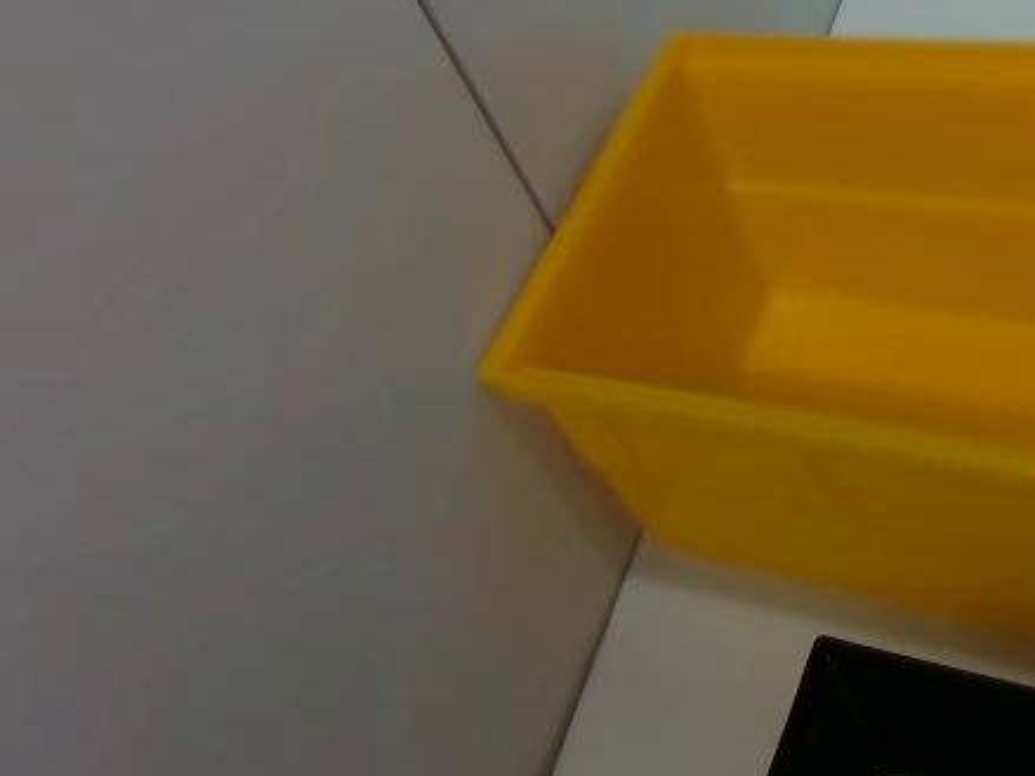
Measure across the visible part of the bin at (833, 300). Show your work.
True size ≈ 16.4 cm
Edge pixels: (897, 599), (996, 46)
Size in pixels = √((996 - 897)² + (599 - 46)²) = 562 px
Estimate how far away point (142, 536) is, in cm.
29.8
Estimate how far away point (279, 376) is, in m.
0.330
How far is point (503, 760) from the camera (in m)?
0.428
